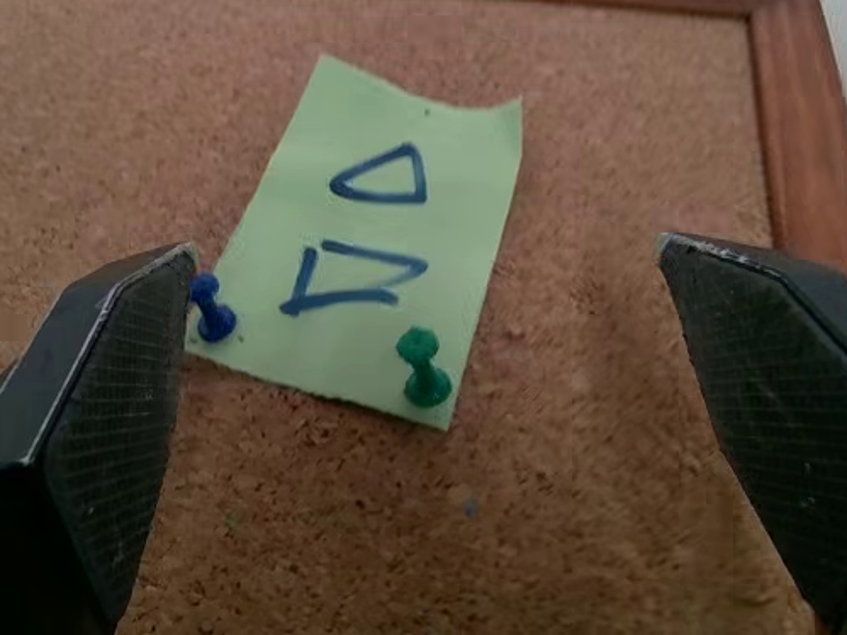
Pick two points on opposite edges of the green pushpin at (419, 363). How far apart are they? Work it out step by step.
Actual size ≈ 1.3 cm
Edges: (409, 330), (434, 406)
Size in pixels = sqrt((434 - 409)^2 + (406 - 330)^2) = 80 px
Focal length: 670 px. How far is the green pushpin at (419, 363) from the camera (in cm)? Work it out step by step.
Distance from the camera = focal length * actual size / size in pixels = 670 * 1.3 / 80 = 10.9 cm
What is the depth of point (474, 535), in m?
0.100
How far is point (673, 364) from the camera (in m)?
0.115
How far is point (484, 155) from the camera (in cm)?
15.1
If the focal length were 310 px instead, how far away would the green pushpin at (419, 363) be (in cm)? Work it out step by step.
Distance from the camera = focal length * actual size / size in pixels = 310 * 1.3 / 80 = 5.0 cm
